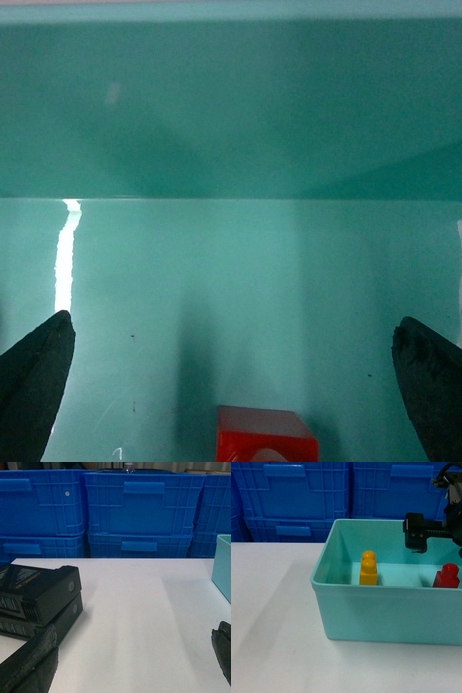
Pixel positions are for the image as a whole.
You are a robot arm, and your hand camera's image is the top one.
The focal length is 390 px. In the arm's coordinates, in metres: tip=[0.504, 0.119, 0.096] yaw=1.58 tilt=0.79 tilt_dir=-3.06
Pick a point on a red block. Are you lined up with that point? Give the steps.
Red block: pixel (267, 434)
Going straight down, the gripper lands at: (230, 334)
Gap right in the picture ≈ 0.011 m
Gap up in the picture ≈ -0.030 m
Picture right, in the arm's axes = (cos(yaw), sin(yaw)) = (cos(1.58), sin(1.58)) = (-0.009, 1.000)
Picture up, in the arm's axes = (-sin(yaw), cos(yaw)) = (-1.000, -0.009)
Move = gap right * picture right + gap up * picture up = 0.011 * (-0.009, 1.000) + (-0.030) * (-1.000, -0.009) = (0.030, 0.011) m
Target = tip + move = (0.504, 0.119) + (0.030, 0.011) = (0.534, 0.130) m
Distance to move = sqrt(0.030^2 + 0.011^2) = 0.032 m
Lined up (within 0.02 m)? 0.032 >= 0.02, so no
